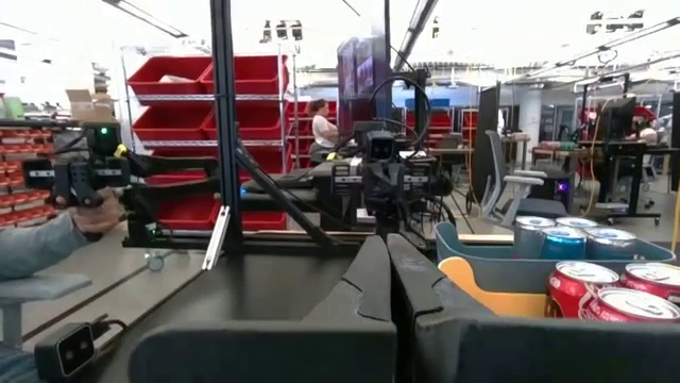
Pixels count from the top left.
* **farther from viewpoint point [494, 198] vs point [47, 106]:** Point [47, 106]
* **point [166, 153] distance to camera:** 261 cm
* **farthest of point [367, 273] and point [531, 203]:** Point [531, 203]
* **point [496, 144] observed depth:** 284 cm
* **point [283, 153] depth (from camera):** 262 cm
